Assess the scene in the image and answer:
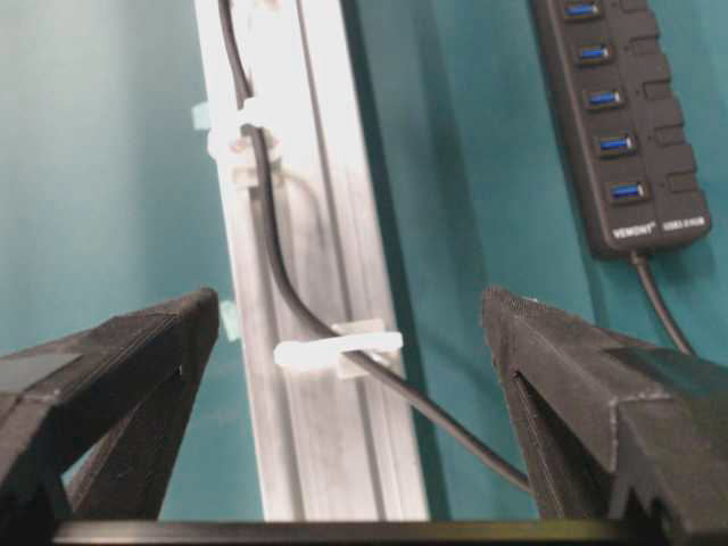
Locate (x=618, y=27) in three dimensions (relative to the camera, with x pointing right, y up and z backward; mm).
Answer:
(112, 111, -320)

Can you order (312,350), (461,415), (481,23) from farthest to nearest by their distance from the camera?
(481,23)
(461,415)
(312,350)

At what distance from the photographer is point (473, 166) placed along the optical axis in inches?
12.68

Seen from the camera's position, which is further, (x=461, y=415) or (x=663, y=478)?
(x=461, y=415)

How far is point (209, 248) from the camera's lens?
0.315 m

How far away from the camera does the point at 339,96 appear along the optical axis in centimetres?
30.4

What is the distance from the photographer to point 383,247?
1.030ft

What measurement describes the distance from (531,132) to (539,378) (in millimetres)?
231

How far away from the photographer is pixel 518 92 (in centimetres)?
32.9

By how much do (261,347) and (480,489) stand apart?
0.104m

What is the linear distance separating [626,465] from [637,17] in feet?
0.948

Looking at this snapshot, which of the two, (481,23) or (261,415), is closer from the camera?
(261,415)

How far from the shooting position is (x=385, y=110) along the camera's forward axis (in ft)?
1.071

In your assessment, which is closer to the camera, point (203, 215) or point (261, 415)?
point (261, 415)

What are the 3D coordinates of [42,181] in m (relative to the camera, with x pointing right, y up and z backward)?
(-0.138, 0.045, -0.321)

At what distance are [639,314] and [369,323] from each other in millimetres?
117

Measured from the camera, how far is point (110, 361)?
10.0cm

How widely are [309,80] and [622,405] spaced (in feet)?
0.806

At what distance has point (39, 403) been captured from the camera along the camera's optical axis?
0.275ft

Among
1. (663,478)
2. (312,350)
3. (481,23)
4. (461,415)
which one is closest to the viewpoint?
(663,478)

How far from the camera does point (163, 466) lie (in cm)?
12.8

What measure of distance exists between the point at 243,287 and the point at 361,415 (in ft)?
0.220

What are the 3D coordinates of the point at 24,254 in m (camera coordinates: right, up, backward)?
(-0.142, 0.013, -0.314)
